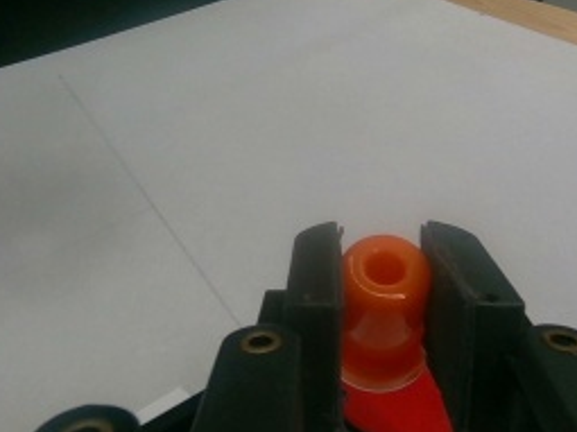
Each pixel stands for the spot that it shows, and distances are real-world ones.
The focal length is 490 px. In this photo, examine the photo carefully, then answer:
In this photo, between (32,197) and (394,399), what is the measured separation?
0.22m

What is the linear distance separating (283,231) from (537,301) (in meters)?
0.11

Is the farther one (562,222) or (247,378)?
(562,222)

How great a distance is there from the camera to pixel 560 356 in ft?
0.21

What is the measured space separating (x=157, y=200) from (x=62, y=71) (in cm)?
19.2

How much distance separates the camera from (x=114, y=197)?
266 mm

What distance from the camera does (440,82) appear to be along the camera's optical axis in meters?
0.31

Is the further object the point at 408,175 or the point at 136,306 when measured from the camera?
the point at 408,175

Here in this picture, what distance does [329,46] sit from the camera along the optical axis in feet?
1.21

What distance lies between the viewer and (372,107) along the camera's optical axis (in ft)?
0.98

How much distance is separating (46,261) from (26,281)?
0.042 feet

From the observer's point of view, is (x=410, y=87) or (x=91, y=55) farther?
(x=91, y=55)

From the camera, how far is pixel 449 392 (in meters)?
0.08

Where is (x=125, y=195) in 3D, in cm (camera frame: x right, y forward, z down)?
(-8.4, 26.6, -1.0)

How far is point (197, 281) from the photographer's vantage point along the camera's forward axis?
21.3 centimetres

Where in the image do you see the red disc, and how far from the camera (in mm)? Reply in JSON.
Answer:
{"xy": [401, 412], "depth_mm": 141}

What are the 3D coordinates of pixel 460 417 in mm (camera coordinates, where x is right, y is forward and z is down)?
(28, 75, 32)

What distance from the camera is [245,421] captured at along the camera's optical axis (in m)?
0.06

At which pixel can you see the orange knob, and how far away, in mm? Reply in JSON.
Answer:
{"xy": [383, 274], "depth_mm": 94}
